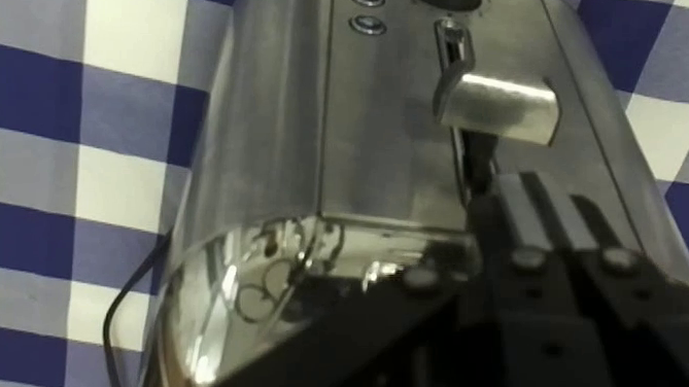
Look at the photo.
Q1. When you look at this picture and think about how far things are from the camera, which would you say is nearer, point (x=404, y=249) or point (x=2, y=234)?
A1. point (x=404, y=249)

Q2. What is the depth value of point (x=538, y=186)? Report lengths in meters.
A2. 0.162

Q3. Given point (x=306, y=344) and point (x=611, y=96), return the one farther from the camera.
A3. point (x=611, y=96)

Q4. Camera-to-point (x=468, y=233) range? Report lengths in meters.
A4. 0.178

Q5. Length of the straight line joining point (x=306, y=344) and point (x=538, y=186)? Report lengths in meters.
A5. 0.076

